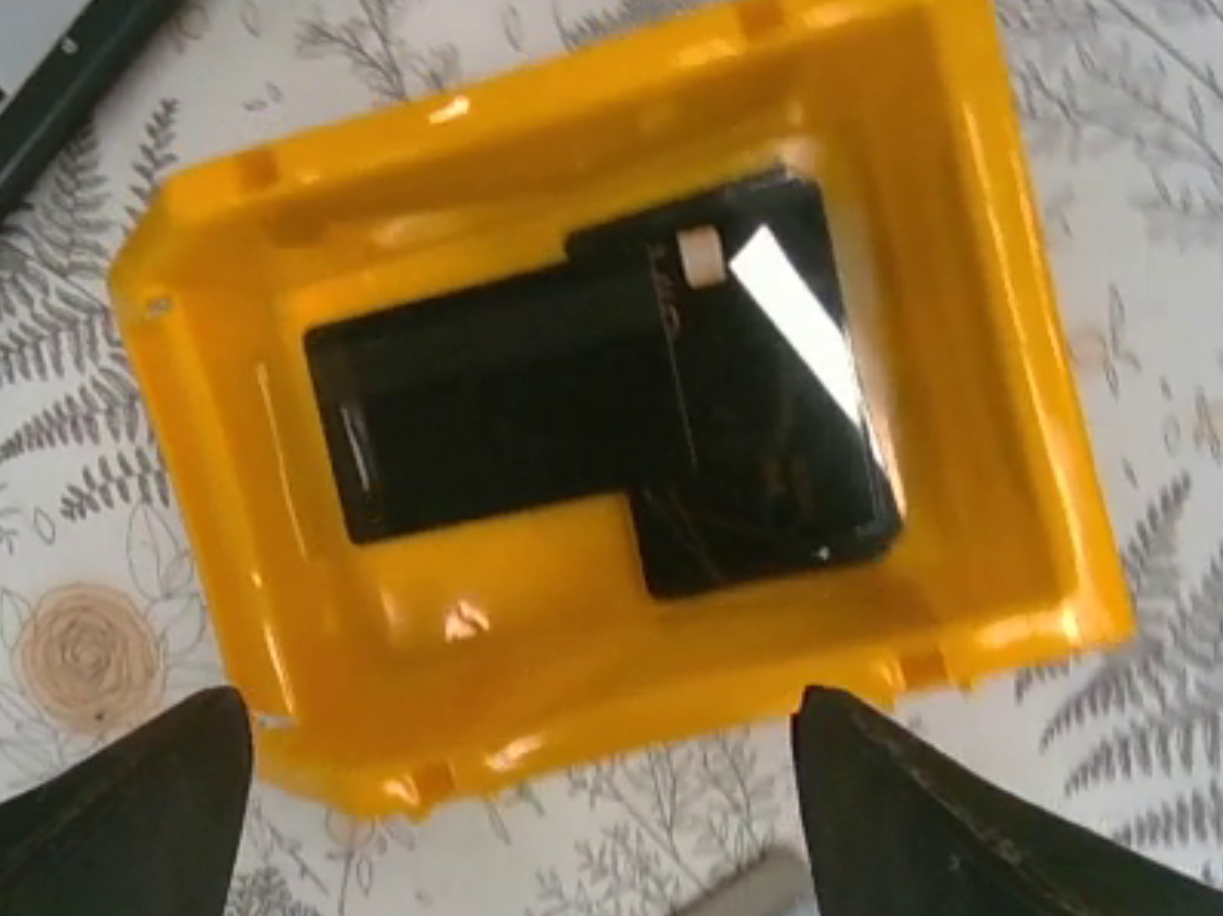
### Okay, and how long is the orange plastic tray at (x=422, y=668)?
Looks like 17.6 centimetres.

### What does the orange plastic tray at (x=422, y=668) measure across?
My estimate is 11.6 centimetres.

